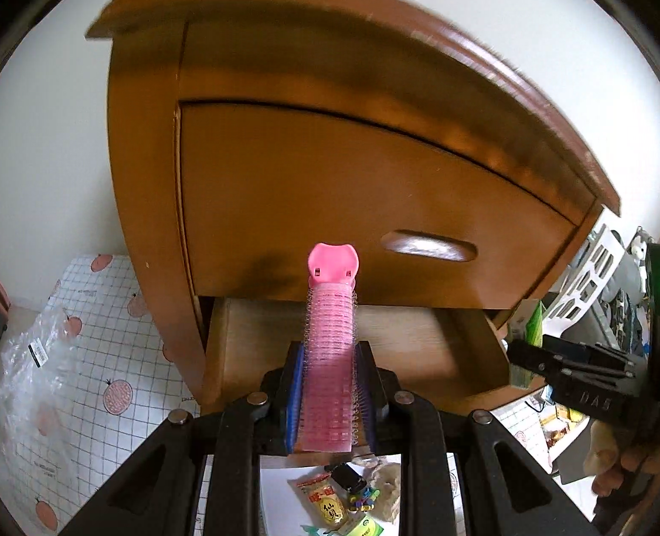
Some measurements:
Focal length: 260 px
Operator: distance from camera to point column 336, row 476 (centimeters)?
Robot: Around 29.7 centimeters.
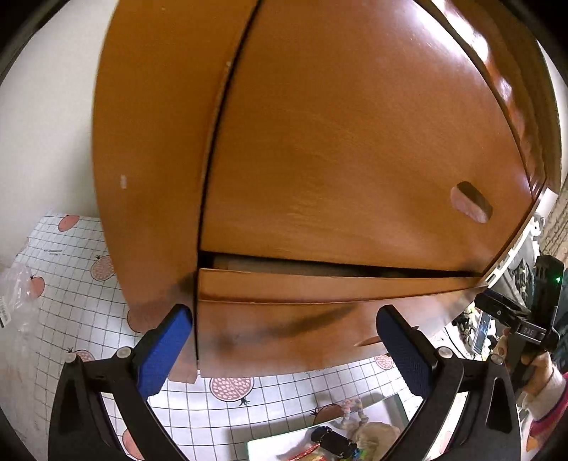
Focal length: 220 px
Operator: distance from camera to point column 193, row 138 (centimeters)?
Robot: Around 6.5 centimeters.
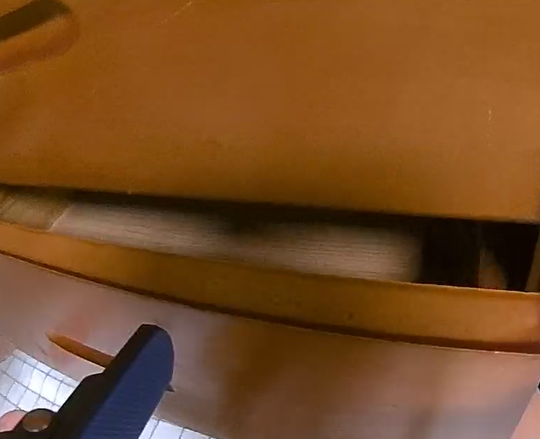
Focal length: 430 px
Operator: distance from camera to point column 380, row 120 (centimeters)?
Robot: Around 10.5 centimeters.
